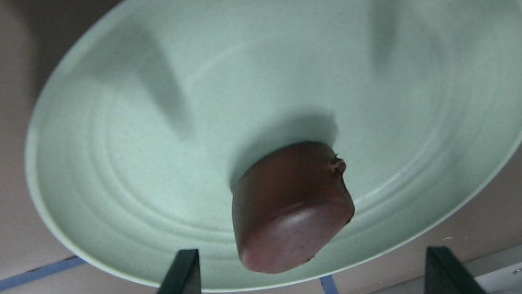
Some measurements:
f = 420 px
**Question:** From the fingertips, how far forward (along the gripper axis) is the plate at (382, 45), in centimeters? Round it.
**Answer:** 1

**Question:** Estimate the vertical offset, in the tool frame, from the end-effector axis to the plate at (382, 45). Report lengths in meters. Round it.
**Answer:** up 0.08

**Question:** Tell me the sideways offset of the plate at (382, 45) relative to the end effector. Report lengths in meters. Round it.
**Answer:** right 0.03

